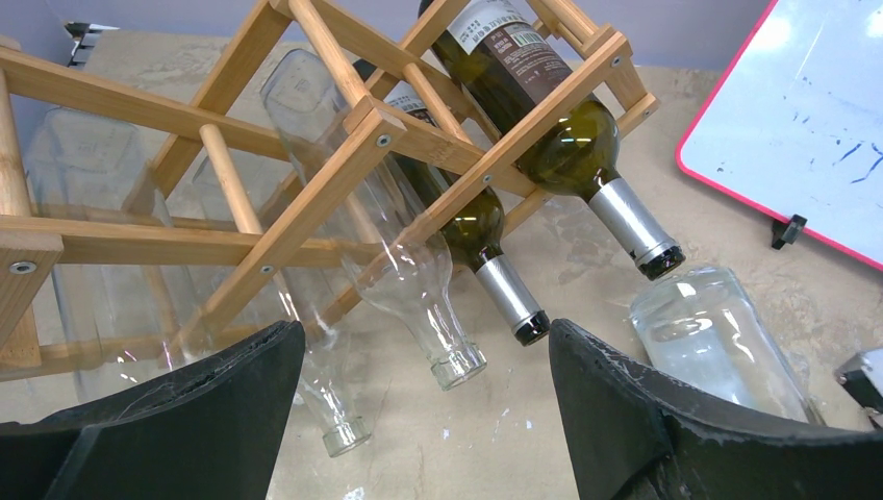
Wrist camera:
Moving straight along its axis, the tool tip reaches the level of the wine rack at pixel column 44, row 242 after 4 centimetres.
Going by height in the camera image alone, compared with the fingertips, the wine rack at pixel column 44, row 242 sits higher.
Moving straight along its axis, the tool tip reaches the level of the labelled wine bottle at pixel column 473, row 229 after 17 centimetres.
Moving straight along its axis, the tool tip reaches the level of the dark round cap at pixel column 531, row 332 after 10 centimetres.
